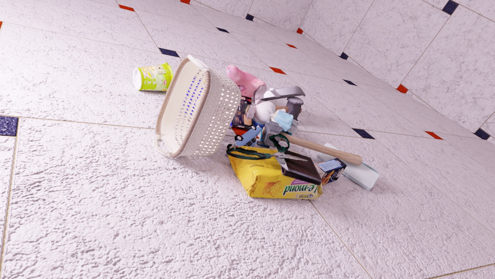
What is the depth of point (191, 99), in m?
0.826
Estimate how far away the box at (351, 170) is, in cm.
116.6
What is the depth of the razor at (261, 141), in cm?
114.2
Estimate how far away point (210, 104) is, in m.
1.163
